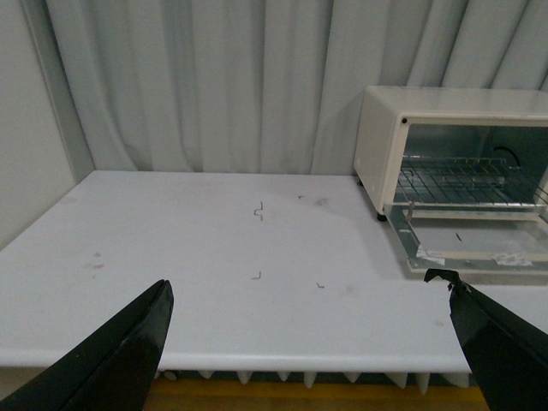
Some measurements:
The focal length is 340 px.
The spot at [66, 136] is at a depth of 67.4 centimetres.
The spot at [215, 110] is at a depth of 68.7 centimetres.
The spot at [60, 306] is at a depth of 42.6 centimetres.
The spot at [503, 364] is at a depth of 8.0 centimetres.
